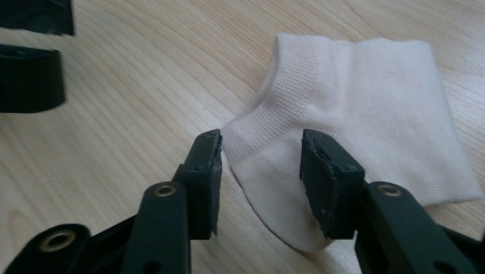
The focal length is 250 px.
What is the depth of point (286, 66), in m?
0.110
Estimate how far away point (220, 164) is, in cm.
9.0
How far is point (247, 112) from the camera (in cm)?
12.5
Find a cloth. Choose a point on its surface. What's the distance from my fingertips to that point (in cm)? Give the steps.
Where the fingertips would meet: pixel (261, 151), depth ≈ 11.2 cm
Cloth: pixel (356, 90), depth ≈ 11.0 cm
Forward = object depth - fingertip depth = 11.0 - 11.2 = -0.2 cm
Right of the fingertips ≈ 4.2 cm
Down from the fingertips ≈ -2.7 cm
Straight-line distance = √(forward² + right² + down²) = √((-0.2)² + 4.2² + (-2.7)²) = 5.0 cm
